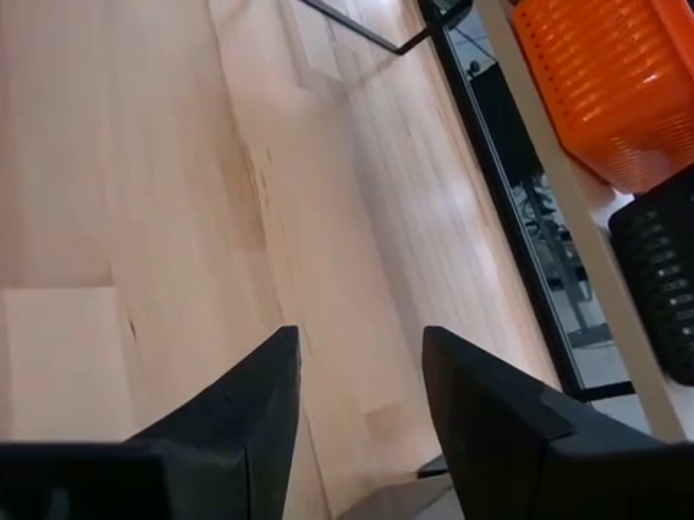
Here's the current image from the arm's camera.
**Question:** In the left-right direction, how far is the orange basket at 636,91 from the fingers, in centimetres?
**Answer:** Right by 13.2 cm.

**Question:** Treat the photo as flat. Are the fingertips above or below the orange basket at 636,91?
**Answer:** Below.

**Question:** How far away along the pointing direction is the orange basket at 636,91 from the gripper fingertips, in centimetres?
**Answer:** 13.0 cm.

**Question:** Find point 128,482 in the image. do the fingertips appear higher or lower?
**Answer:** Higher.

